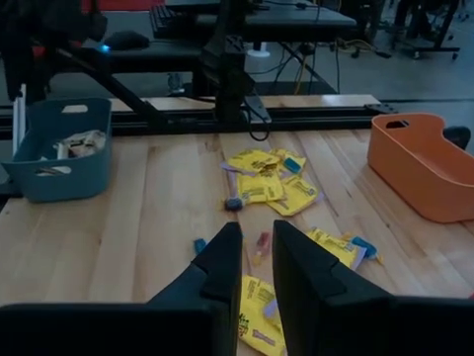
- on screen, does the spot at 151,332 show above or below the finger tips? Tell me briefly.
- In the photo, the spot at 151,332 is below the finger tips.
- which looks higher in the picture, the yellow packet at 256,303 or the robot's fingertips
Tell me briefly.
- In the picture, the robot's fingertips appear higher than the yellow packet at 256,303.
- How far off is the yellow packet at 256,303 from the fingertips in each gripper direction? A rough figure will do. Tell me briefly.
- The fingertips need to go 29 mm right, 184 mm down and 175 mm forward.
